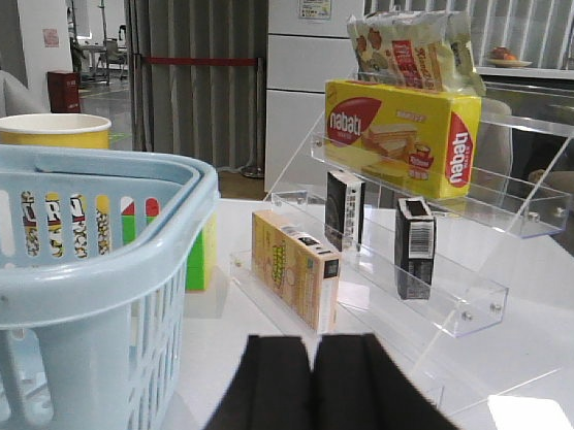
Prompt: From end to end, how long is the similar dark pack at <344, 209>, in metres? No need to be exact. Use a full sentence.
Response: The overall length of the similar dark pack at <344, 209> works out to 0.08m.

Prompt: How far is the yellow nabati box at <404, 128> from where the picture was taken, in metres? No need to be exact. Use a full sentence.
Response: By my estimate, the yellow nabati box at <404, 128> is 0.48m from the camera.

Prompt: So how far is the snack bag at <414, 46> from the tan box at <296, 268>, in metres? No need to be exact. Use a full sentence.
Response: The Euclidean distance from the snack bag to the tan box at <296, 268> measures 0.25m.

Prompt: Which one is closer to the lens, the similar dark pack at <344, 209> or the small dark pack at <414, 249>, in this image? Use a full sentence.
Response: In this photo, of the similar dark pack at <344, 209> and the small dark pack at <414, 249>, the one closer to the camera is the small dark pack.

